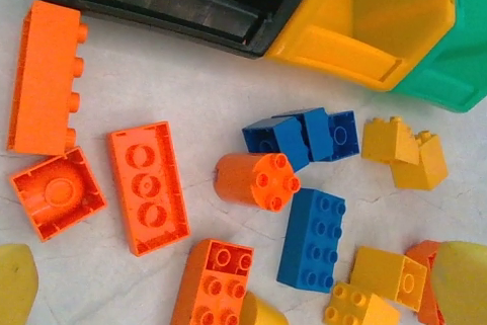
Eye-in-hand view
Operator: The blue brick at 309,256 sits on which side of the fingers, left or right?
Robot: Right for the blue brick at 309,256.
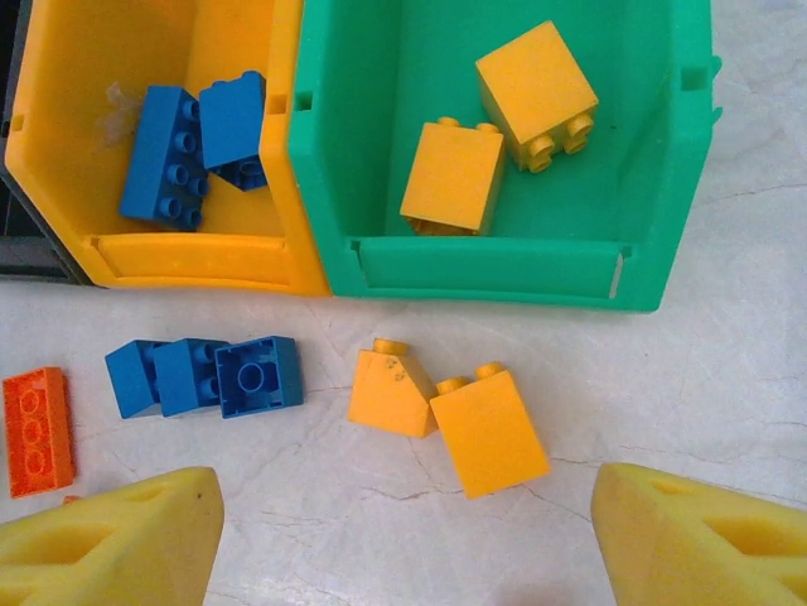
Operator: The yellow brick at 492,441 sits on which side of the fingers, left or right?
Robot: Right for the yellow brick at 492,441.
